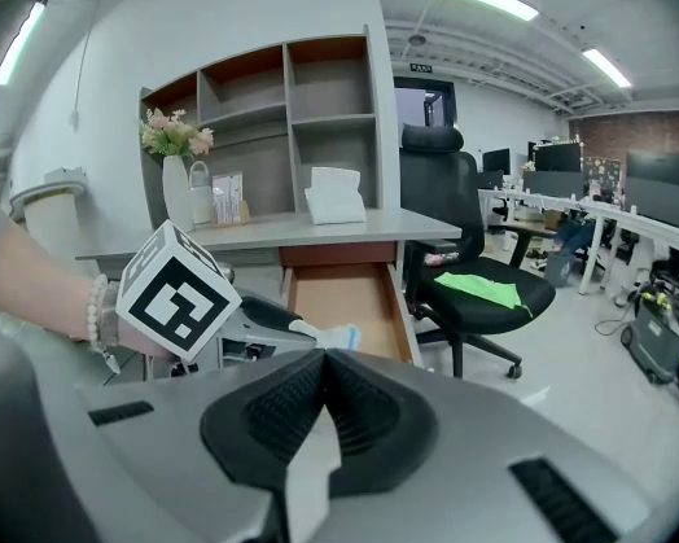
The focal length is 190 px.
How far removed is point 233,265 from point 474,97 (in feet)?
15.004

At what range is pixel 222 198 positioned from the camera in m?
0.447

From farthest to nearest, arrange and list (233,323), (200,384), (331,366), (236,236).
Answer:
(236,236)
(233,323)
(331,366)
(200,384)

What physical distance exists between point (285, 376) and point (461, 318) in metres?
0.592

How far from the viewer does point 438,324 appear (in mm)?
892

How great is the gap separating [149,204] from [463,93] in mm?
4554

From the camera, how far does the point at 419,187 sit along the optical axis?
2.872 ft

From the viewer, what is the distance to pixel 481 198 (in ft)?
9.917

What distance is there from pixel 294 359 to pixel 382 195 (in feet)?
1.867

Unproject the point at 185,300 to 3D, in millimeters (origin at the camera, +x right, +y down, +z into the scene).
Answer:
(-102, 21, 109)

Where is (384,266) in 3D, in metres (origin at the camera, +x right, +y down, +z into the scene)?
(0.085, -0.009, 0.366)

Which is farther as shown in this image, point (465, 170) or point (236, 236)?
point (465, 170)

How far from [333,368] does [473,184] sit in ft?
3.799

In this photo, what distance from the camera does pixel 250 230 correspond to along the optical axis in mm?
373

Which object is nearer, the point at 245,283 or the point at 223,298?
the point at 223,298

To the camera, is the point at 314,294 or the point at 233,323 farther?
the point at 314,294

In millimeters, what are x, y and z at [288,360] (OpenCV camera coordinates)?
(-24, 43, 88)

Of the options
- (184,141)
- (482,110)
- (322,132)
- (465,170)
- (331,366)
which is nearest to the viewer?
(331,366)

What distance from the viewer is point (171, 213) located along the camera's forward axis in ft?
1.331

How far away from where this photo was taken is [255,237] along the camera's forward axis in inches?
11.62

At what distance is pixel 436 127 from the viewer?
832 mm

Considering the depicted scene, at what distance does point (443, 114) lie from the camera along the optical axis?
274.7cm

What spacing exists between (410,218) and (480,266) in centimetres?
67.6
